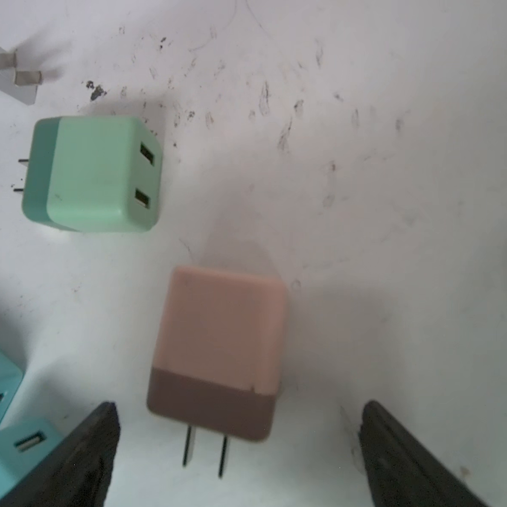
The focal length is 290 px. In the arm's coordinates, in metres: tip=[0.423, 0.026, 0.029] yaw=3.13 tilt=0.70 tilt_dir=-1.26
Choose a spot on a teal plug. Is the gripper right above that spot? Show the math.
Teal plug: pixel (12, 452)
Where the gripper would land: (236, 415)
Offset right in the picture ~ -0.082 m
Offset up in the picture ~ -0.016 m
Picture right, in the arm's axes = (cos(yaw), sin(yaw)) = (cos(3.13), sin(3.13)) = (-1.000, 0.012)
Picture up, in the arm's axes = (-sin(yaw), cos(yaw)) = (-0.012, -1.000)
Move = offset right * picture right + offset up * picture up = -0.082 * (-1.000, 0.012) + (-0.016) * (-0.012, -1.000) = (0.082, 0.015) m
Goal = tip + move = (0.423, 0.026) + (0.082, 0.015) = (0.505, 0.041) m
Length of the move = sqrt(0.082**2 + 0.015**2) = 0.083 m
Lined up (within 0.02 m)? 0.083 >= 0.02, so no
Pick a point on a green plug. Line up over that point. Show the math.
Green plug: pixel (94, 162)
Where the gripper would land: (236, 415)
Offset right in the picture ~ -0.052 m
Offset up in the picture ~ 0.082 m
Picture right, in the arm's axes = (cos(yaw), sin(yaw)) = (cos(3.13), sin(3.13)) = (-1.000, 0.012)
Picture up, in the arm's axes = (-sin(yaw), cos(yaw)) = (-0.012, -1.000)
Move = offset right * picture right + offset up * picture up = -0.052 * (-1.000, 0.012) + 0.082 * (-0.012, -1.000) = (0.051, -0.083) m
Goal = tip + move = (0.423, 0.026) + (0.051, -0.083) = (0.474, -0.057) m
Length of the move = sqrt(0.051**2 + (-0.083)**2) = 0.097 m
Lined up already (within 0.02 m)? 0.097 >= 0.02, so no
